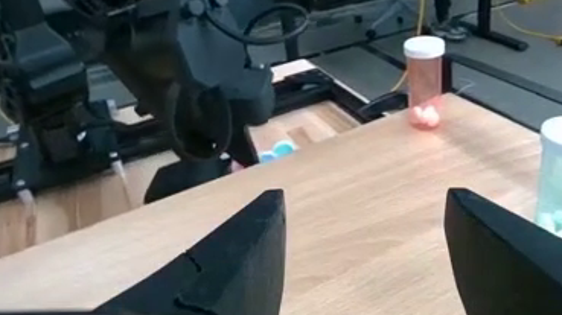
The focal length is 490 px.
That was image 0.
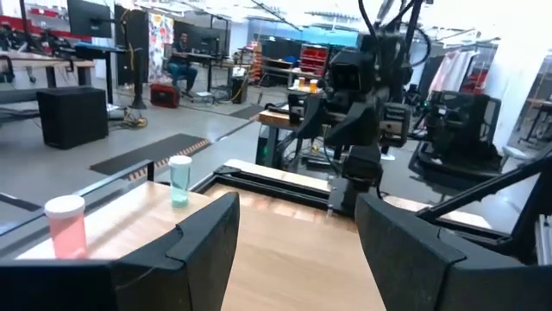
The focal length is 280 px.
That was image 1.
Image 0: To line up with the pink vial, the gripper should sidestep right.
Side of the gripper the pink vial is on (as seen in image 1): left
